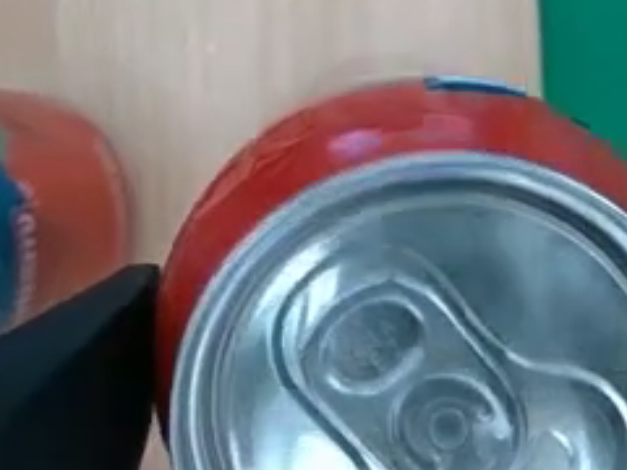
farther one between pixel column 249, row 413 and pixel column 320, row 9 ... pixel column 320, row 9
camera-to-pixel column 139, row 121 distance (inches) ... 9
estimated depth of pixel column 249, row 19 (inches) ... 9
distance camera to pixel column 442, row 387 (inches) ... 4
